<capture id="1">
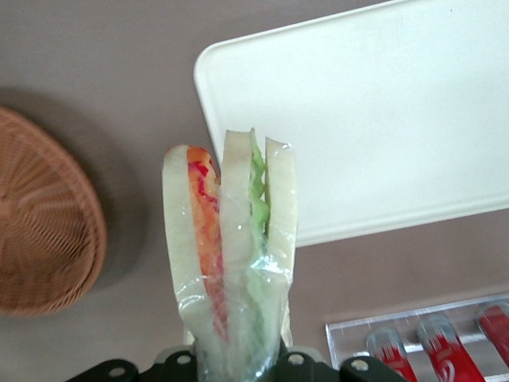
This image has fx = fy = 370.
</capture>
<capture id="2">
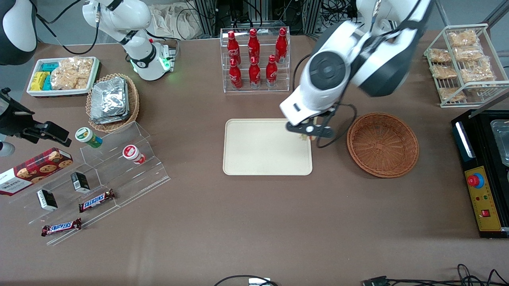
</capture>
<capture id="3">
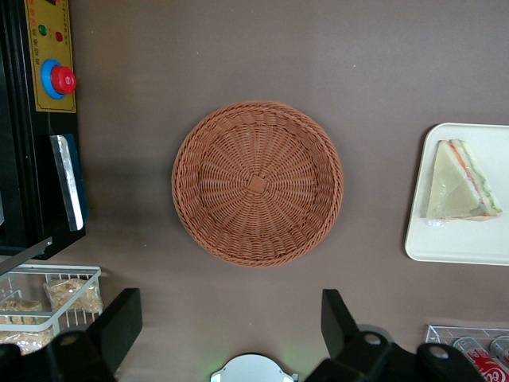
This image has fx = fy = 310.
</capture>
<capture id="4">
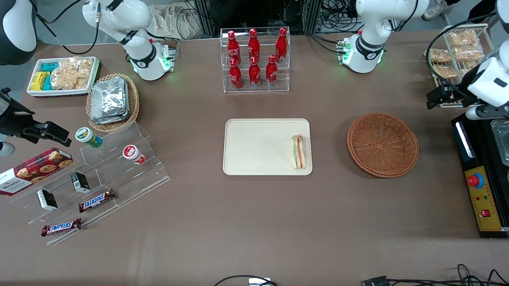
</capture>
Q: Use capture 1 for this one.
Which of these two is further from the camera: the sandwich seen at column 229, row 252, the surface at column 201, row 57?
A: The surface at column 201, row 57 is deeper.
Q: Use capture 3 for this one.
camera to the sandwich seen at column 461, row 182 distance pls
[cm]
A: The camera is 54.8 cm from the sandwich seen at column 461, row 182.
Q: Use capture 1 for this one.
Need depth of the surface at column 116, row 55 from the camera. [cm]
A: Looks like 43.0 cm.
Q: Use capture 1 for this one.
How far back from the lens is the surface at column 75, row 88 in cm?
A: I'd estimate 44.6 cm.
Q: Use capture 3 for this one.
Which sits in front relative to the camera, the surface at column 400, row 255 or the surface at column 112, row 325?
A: It's the surface at column 112, row 325.
